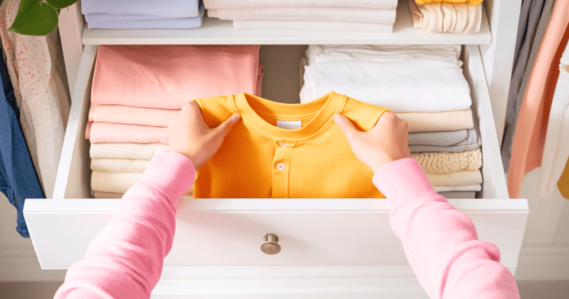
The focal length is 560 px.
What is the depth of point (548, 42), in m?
0.941
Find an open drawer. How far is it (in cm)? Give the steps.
Position in the image: (245, 223)
Edge pixels: (27, 223), (522, 223)
Size in pixels = 522 - 27 = 495 px
Physical size: about 74.8 cm
Depth = focal length * physical size / size in pixels = 560 * 74.8 / 495 = 84.6 cm
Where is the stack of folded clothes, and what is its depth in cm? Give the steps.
Position in the image: (411, 101)
Edge pixels: (310, 45), (481, 158)
Size in pixels = sqrt((481 - 310)^2 + (158 - 45)^2) = 205 px
Physical size: about 34.8 cm
Depth = focal length * physical size / size in pixels = 560 * 34.8 / 205 = 95.1 cm
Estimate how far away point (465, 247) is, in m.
0.684
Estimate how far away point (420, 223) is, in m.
0.724
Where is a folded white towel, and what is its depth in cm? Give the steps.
Position in the image: (307, 14)
Edge pixels: (208, 14), (394, 15)
Size in pixels = sqrt((394 - 208)^2 + (15 - 14)^2) = 186 px
Physical size: about 30.5 cm
Depth = focal length * physical size / size in pixels = 560 * 30.5 / 186 = 91.8 cm
